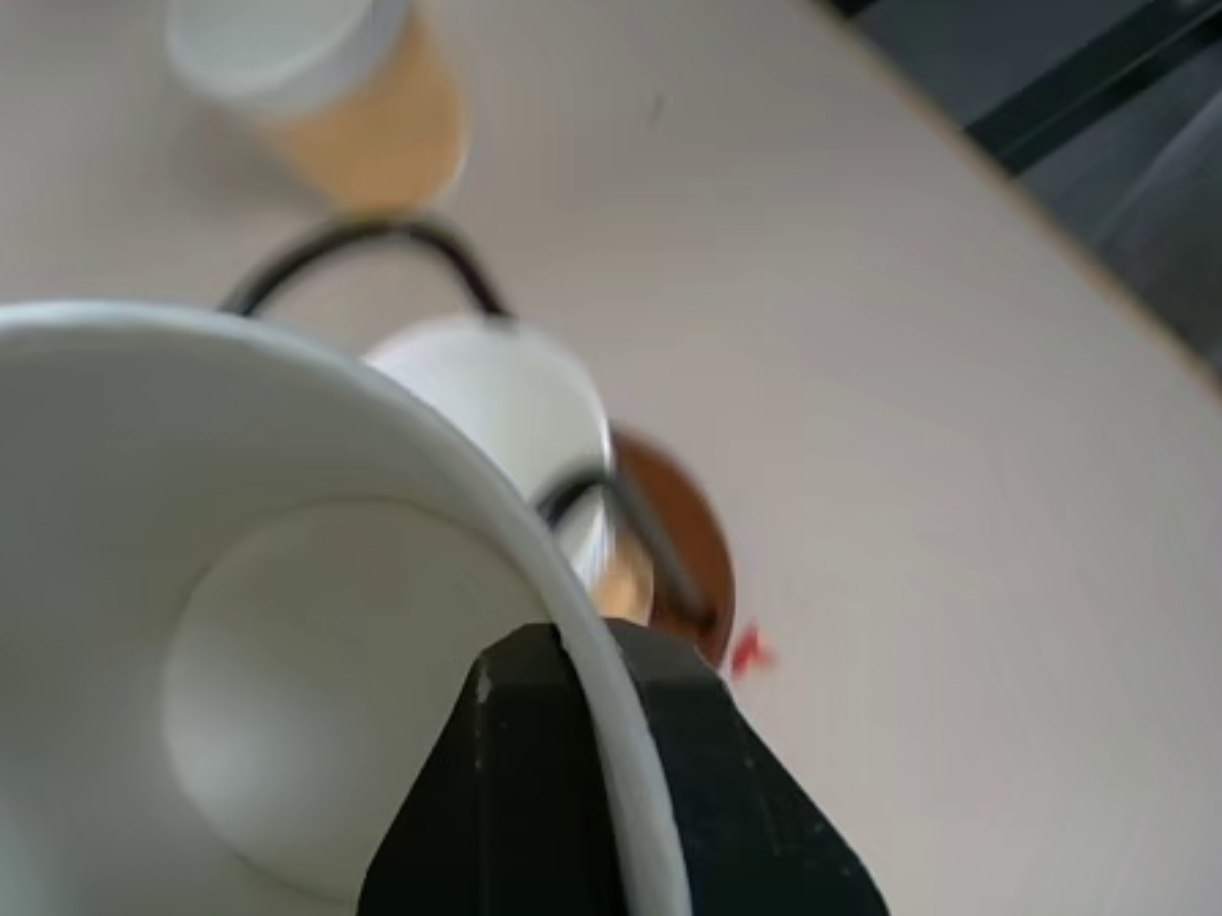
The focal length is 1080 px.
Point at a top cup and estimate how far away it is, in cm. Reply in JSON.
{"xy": [299, 31], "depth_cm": 29.9}
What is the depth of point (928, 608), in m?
0.276
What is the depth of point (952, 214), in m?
0.307
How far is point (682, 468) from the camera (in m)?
0.304
